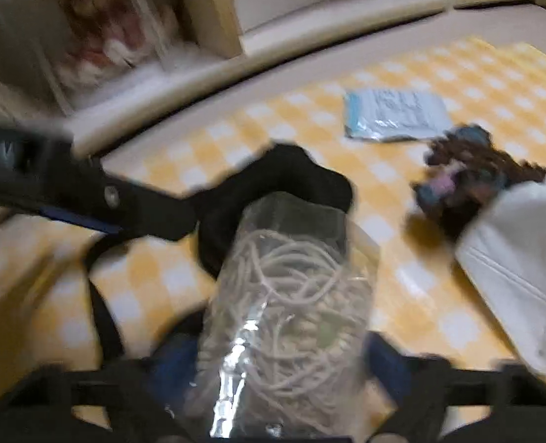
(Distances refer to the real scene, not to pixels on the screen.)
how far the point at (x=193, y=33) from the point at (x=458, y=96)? 345 mm
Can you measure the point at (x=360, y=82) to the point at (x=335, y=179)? 164 mm
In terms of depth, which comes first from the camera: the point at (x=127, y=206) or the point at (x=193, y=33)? the point at (x=127, y=206)
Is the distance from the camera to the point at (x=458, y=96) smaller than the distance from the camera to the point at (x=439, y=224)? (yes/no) no
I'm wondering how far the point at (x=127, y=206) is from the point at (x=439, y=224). 181 mm
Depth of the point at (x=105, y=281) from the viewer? 234 mm
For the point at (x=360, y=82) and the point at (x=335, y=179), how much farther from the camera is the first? 109 mm
